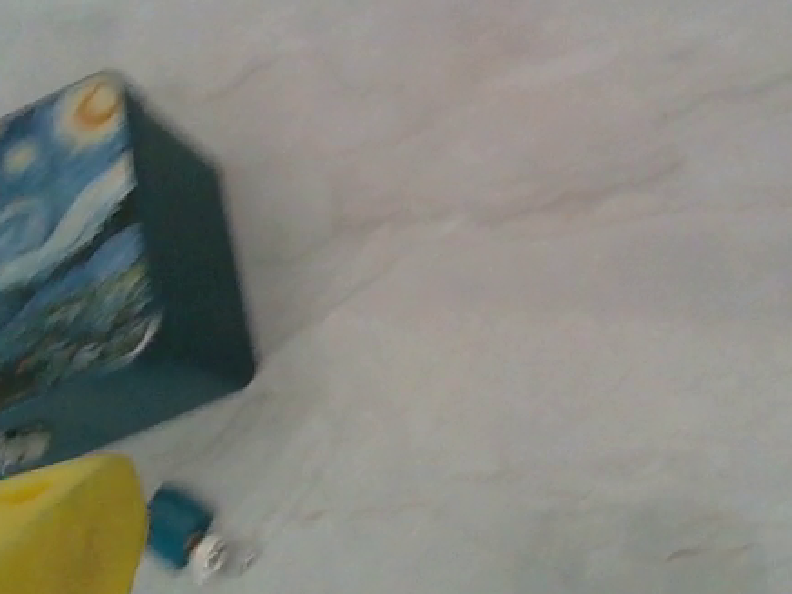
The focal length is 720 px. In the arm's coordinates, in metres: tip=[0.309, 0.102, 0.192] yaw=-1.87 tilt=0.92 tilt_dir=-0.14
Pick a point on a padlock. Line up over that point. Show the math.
Padlock: pixel (189, 536)
Spot straight below the gripper: (586, 530)
Gap right in the image ~ -0.157 m
Gap up in the image ~ 0.001 m
Image right, in the arm's axes = (cos(yaw), sin(yaw)) = (cos(-1.87), sin(-1.87)) = (-0.295, -0.956)
Image up, in the arm's axes = (-sin(yaw), cos(yaw)) = (0.956, -0.295)
Move = gap right * image right + gap up * image up = -0.157 * (-0.295, -0.956) + 0.001 * (0.956, -0.295) = (0.047, 0.150) m
Target = tip + move = (0.309, 0.102) + (0.047, 0.150) = (0.356, 0.252) m
Length of the move = sqrt(0.047**2 + 0.150**2) = 0.157 m
Lined up before the move (within 0.02 m)? 0.157 >= 0.02, so no
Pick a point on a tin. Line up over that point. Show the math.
Tin: pixel (57, 273)
Spot straight below the gripper: (586, 530)
Gap right in the image ~ -0.180 m
Gap up in the image ~ 0.088 m
Image right, in the arm's axes = (cos(yaw), sin(yaw)) = (cos(-1.87), sin(-1.87)) = (-0.295, -0.956)
Image up, in the arm's axes = (-sin(yaw), cos(yaw)) = (0.956, -0.295)
Move = gap right * image right + gap up * image up = -0.180 * (-0.295, -0.956) + 0.088 * (0.956, -0.295) = (0.137, 0.146) m
Target = tip + move = (0.309, 0.102) + (0.137, 0.146) = (0.446, 0.248) m
Length of the move = sqrt(0.137**2 + 0.146**2) = 0.200 m
Lined up before the move (within 0.02 m)? 0.200 >= 0.02, so no
